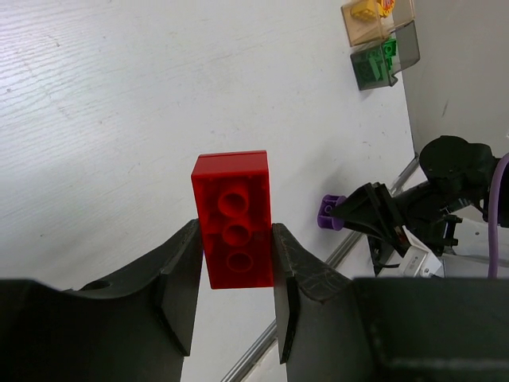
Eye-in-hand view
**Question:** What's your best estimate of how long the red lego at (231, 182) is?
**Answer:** 66 millimetres.

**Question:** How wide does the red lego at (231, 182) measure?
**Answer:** 31 millimetres.

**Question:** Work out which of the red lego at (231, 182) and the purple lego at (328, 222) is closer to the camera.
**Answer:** The red lego.

